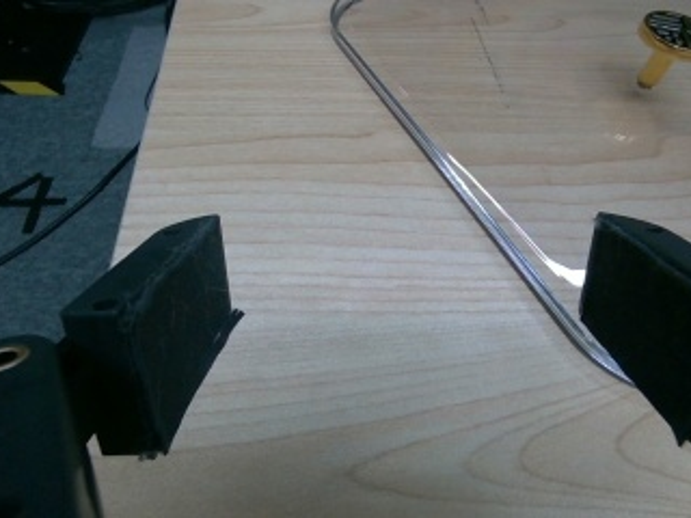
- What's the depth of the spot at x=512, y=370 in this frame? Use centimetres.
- About 14.0 centimetres.
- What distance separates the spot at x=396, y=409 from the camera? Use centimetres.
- About 13.2 centimetres.
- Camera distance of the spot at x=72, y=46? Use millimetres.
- About 1264 millimetres.
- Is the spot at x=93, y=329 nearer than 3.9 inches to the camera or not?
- Yes.
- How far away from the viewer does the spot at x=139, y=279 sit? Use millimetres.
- About 77 millimetres.
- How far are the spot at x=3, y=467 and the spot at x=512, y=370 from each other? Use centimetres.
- About 12.5 centimetres.
